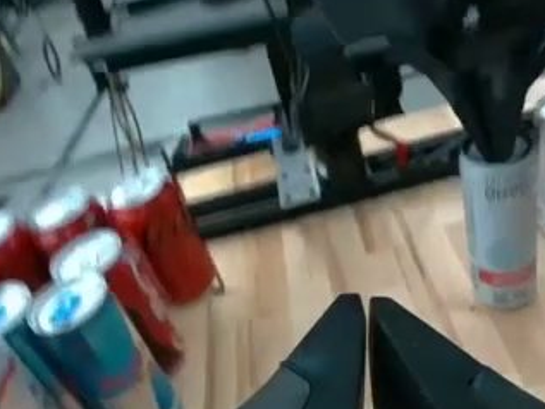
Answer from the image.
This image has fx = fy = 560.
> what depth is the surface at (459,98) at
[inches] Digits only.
10.7
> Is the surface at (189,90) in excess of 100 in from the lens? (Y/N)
Y
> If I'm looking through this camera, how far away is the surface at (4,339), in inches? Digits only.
13.2
